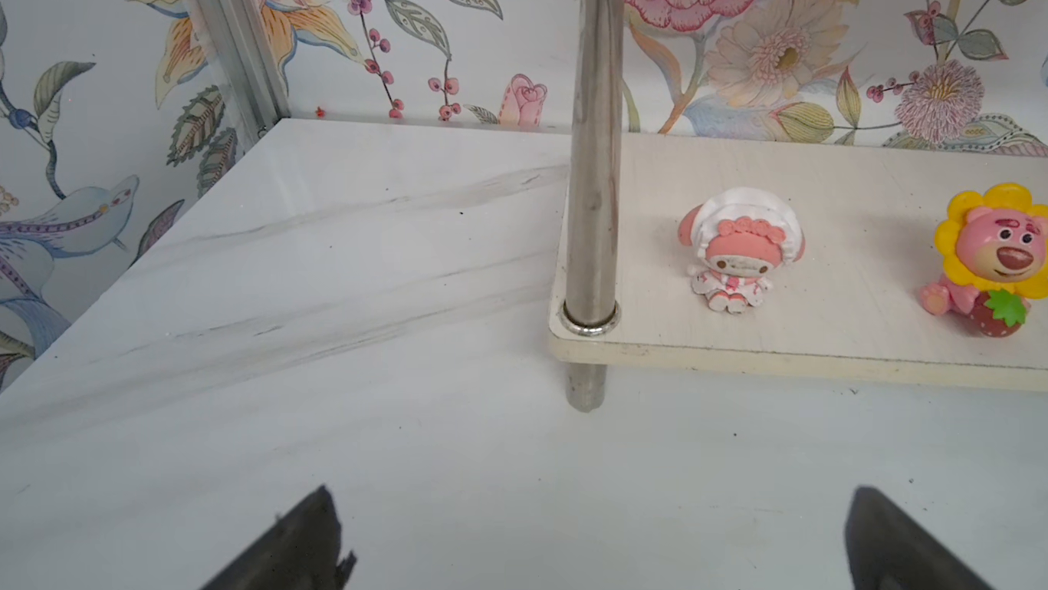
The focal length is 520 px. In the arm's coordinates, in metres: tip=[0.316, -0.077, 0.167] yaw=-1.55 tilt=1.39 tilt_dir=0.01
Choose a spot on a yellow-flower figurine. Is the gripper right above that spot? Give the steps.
Yellow-flower figurine: pixel (997, 256)
Going straight down, the gripper lands: below the image
Offset right in the image: about 0.192 m
Offset up in the image: about 0.139 m
Image right, in the arm's axes = (cos(yaw), sin(yaw)) = (cos(-1.55), sin(-1.55)) = (0.021, -1.000)
Image up, in the arm's axes = (-sin(yaw), cos(yaw)) = (1.000, 0.021)
Move = offset right * image right + offset up * image up = 0.192 * (0.021, -1.000) + 0.139 * (1.000, 0.021) = (0.143, -0.189) m
Goal = tip + move = (0.316, -0.077) + (0.143, -0.189) = (0.459, -0.266) m
Distance to move = sqrt(0.143^2 + (-0.189)^2) = 0.237 m
Lined up (within 0.02 m)? 0.237 >= 0.02, so no
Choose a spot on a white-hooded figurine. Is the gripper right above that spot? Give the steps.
White-hooded figurine: pixel (739, 256)
Going straight down, the gripper lands: below the image
Offset right in the image: about 0.070 m
Offset up in the image: about 0.138 m
Image right, in the arm's axes = (cos(yaw), sin(yaw)) = (cos(-1.55), sin(-1.55)) = (0.021, -1.000)
Image up, in the arm's axes = (-sin(yaw), cos(yaw)) = (1.000, 0.021)
Move = offset right * image right + offset up * image up = 0.070 * (0.021, -1.000) + 0.138 * (1.000, 0.021) = (0.139, -0.067) m
Goal = tip + move = (0.316, -0.077) + (0.139, -0.067) = (0.455, -0.144) m
Distance to move = sqrt(0.139^2 + (-0.067)^2) = 0.154 m
Lined up (within 0.02 m)? 0.154 >= 0.02, so no
